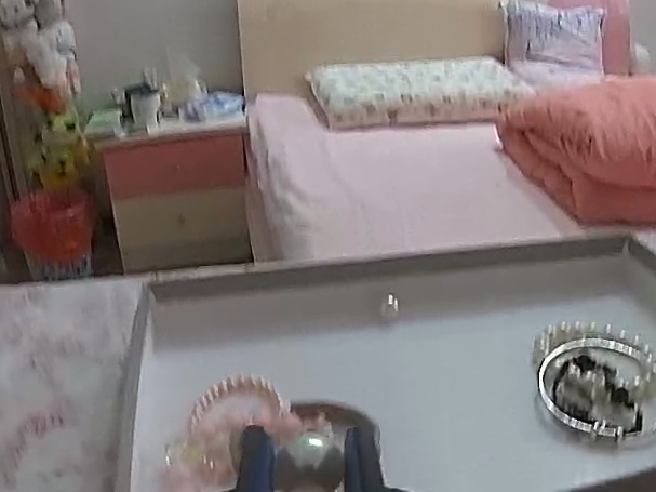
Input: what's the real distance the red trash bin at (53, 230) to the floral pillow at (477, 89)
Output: 1.322 m.
